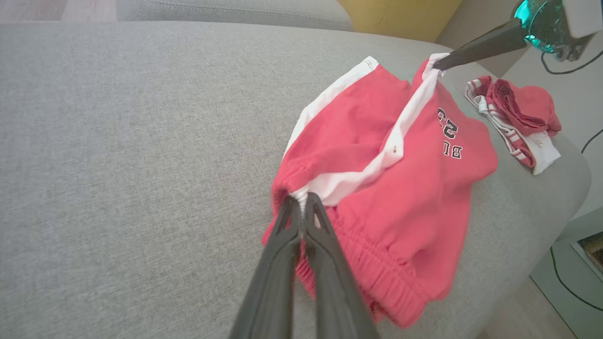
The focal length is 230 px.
[request] So which is further, the crumpled red-and-white striped garment located at [515, 115] or the mustard-yellow cushion located at [400, 16]?
[reply] The mustard-yellow cushion, by depth.
[request] Could you estimate how far the spot at pixel [354, 120] is from the camera?
[reply] About 20.9 cm.
[request] Find the depth of the spot at pixel [129, 238].
[reply] Close to 13.1 cm.
[request] I want to know how far the spot at pixel [236, 61] is from the camera.
[reply] 25.9 cm, roughly.
[request] What is the direct line distance between the spot at pixel [354, 120] and the mustard-yellow cushion located at [400, 16]?
[reply] The distance is about 59.9 cm.
[request] Depth check: which is nearer the camera, the spot at pixel [47, 301] or the spot at pixel [498, 141]?
[reply] It looks like the spot at pixel [47, 301] is nearer.
